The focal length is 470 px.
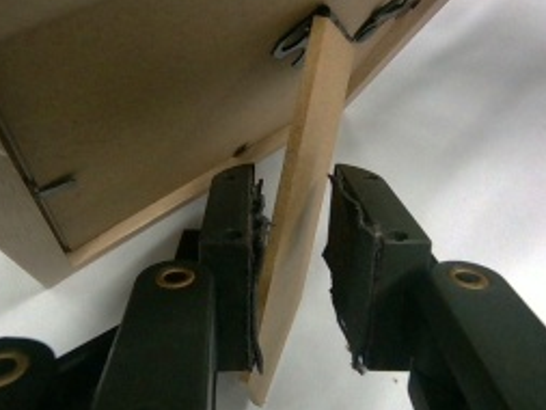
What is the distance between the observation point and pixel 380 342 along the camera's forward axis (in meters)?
0.077

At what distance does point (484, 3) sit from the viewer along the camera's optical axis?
0.227m

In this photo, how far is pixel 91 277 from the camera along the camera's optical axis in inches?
5.34

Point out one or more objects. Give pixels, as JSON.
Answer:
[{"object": "thin wooden stand leg", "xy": [301, 199]}]

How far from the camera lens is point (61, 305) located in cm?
13.0

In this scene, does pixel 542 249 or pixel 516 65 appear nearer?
pixel 542 249

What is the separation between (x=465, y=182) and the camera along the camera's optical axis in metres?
0.171

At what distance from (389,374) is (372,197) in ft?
0.222

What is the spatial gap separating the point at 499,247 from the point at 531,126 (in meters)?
0.062

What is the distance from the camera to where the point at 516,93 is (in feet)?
0.650

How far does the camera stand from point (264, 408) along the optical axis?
0.123 metres

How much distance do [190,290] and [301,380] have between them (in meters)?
0.073

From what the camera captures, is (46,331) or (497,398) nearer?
(497,398)

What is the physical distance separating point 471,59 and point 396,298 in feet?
0.546

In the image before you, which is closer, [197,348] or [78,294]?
[197,348]

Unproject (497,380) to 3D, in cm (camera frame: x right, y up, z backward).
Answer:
(2.4, -1.9, -5.1)

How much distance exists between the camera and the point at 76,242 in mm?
131

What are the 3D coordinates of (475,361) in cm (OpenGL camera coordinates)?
(2.3, -1.8, -5.5)
